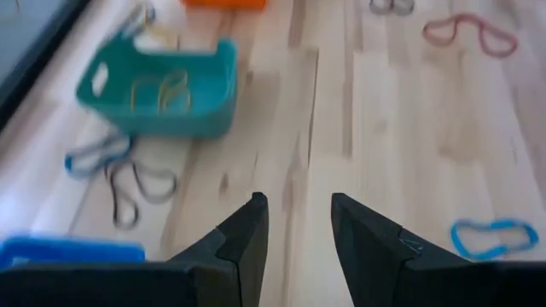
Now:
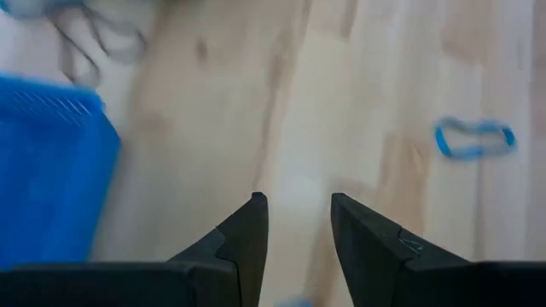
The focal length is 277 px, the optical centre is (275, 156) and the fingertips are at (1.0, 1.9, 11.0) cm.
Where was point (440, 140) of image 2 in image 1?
[457, 243]
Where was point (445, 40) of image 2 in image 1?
[441, 145]
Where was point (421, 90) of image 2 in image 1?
[429, 195]
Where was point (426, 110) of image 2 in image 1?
[437, 212]
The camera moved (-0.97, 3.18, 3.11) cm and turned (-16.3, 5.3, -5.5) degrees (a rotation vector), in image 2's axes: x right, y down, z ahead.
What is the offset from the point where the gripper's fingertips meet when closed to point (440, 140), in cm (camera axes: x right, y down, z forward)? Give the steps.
Same point in image 1: (457, 243)
Lens distortion: small
Corrected for the turn = (457, 243) rotated by (16.3, -5.3, 5.5) degrees = (410, 173)
Disparity in y = 173 - 140 = 33 px
Pixels from centre = 173 - 156 = 17 px
Depth = (focal length * move down - pixels from centre * move ahead) / disparity = (277 * 3.18 - 17 * 3.11) / 33 = (880.86 - 52.87) / 33 = 827.99 / 33 = 25.1 cm
Right of the camera: about 15.1 cm
Down from the camera: about -1.4 cm
Offset = (right, down, depth) - fingertips = (15.1, -1.4, 25.1) - (1.0, 1.9, 11.0) = (14.1, -3.3, 14.1) cm
Between the fingers? no
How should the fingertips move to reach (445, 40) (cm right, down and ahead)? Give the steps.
Same point in image 1: (441, 145)
Lens distortion: small
Corrected for the turn = (441, 145) rotated by (16.3, -5.3, 5.5) degrees = (418, 81)
Disparity in y = 81 - 40 = 41 px
Pixels from centre = 81 - 156 = -75 px
Depth = (focal length * move down - pixels from centre * move ahead) / disparity = (277 * 3.18 - (-75) * 3.11) / 41 = (880.86 - (-233.25)) / 41 = 1114.11 / 41 = 27.2 cm
Right of the camera: about 17.0 cm
Down from the camera: about -11.5 cm
Offset = (right, down, depth) - fingertips = (17.0, -11.5, 27.2) - (1.0, 1.9, 11.0) = (16.0, -13.4, 16.2) cm
Between the fingers? no
